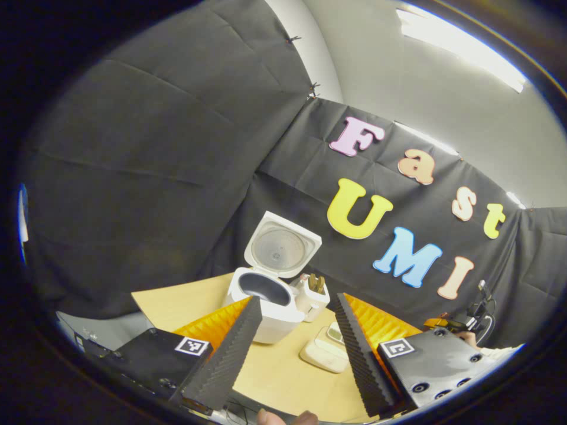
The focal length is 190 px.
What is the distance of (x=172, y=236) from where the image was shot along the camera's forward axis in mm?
885

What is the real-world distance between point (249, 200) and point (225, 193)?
20.0cm

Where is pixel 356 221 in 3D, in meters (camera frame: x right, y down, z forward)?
(0.423, 0.060, 1.037)

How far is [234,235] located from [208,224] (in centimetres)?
23.4

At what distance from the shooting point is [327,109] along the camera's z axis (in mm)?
1226

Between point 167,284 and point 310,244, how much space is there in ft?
3.092

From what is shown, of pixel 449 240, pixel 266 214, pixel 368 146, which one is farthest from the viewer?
pixel 368 146

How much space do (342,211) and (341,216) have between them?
4.0 cm

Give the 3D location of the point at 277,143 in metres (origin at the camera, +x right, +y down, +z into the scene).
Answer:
(-0.052, -0.559, 1.272)

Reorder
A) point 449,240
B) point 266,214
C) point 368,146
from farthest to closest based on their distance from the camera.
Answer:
1. point 368,146
2. point 449,240
3. point 266,214

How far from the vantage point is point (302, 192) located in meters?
1.159

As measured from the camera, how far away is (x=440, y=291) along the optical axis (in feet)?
2.449

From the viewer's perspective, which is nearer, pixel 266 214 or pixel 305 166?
pixel 266 214

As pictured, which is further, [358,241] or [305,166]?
[305,166]

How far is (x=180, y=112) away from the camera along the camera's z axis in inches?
23.43

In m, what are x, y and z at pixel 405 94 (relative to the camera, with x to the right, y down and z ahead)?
(1.673, -1.950, 1.758)

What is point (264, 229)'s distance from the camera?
2.289 feet

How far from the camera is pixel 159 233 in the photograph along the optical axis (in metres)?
0.798

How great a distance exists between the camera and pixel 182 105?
577 millimetres

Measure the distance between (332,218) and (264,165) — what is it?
0.609 metres

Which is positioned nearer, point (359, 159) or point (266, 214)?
point (266, 214)

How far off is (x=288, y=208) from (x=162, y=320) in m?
0.965

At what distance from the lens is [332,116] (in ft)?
3.940
